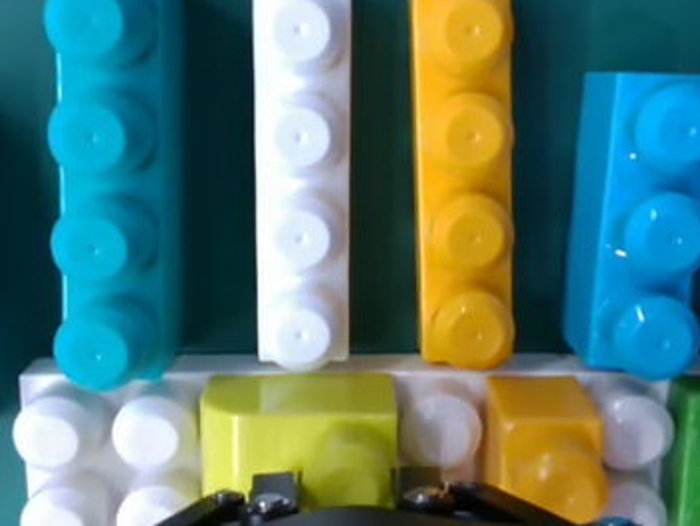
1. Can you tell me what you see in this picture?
Colourful plastic building bricks lie on a dark green surface, some of them sitting on a white studded base, with part of a black gripper at the bottom edge.
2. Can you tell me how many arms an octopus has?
An octopus has eight arms.
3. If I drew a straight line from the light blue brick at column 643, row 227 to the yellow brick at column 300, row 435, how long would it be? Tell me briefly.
~11.8 centimetres
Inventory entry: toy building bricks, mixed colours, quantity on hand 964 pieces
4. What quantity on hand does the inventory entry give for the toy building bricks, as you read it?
964 pieces
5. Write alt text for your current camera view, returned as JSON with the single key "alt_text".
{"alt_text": "Toy building bricks in several colours seen from above, with a black gripper at the bottom edge"}
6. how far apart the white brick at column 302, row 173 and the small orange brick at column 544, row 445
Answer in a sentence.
I'd say 11.2 centimetres.
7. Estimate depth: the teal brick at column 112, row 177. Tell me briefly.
26.5 centimetres or so.
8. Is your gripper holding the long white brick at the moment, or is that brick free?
The long white brick is free and not held by the gripper.
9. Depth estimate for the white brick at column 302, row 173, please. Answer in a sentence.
The camera is 28.4 centimetres from the white brick at column 302, row 173.
